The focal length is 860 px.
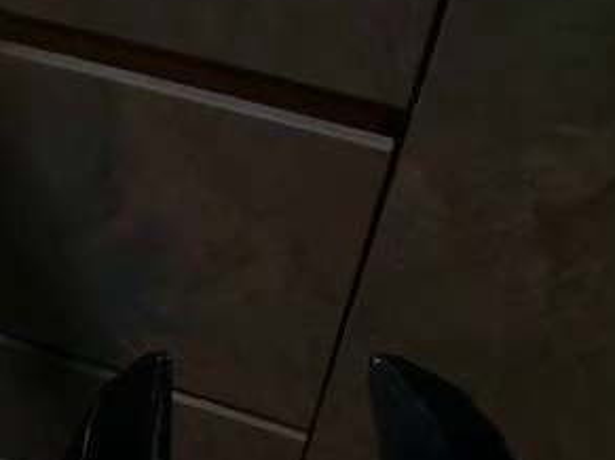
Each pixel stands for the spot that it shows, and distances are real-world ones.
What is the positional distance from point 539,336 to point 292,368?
0.132 meters

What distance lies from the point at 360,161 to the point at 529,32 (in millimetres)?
79

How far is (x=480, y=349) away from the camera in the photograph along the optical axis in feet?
1.262

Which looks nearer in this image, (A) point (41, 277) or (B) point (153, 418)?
(B) point (153, 418)

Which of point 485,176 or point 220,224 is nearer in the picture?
point 485,176

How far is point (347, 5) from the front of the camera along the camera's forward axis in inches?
10.48

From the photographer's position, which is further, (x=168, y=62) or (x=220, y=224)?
(x=220, y=224)

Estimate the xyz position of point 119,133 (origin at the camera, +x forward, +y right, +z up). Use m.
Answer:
(0.337, -0.076, 0.038)

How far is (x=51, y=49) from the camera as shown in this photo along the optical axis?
0.313 metres

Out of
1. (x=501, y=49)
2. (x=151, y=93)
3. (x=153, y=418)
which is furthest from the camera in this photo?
(x=151, y=93)

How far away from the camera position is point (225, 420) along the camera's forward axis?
0.515 metres

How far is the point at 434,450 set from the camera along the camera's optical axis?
91 mm

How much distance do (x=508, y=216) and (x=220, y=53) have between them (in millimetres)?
118

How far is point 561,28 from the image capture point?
0.839 feet

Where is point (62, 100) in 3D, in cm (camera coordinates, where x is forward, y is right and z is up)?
(33.0, -9.7, 5.1)

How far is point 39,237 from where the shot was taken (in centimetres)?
41.1

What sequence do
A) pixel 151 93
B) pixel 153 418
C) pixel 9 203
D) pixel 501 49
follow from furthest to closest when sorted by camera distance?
pixel 9 203 > pixel 151 93 > pixel 501 49 > pixel 153 418

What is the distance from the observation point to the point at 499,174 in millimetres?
304

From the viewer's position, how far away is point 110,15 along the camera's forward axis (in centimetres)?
29.1

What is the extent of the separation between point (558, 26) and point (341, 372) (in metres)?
0.226

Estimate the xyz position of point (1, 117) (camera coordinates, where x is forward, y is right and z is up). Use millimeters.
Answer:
(347, -128, 47)

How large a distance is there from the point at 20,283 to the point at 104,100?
6.76 inches

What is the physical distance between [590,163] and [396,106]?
0.065 m
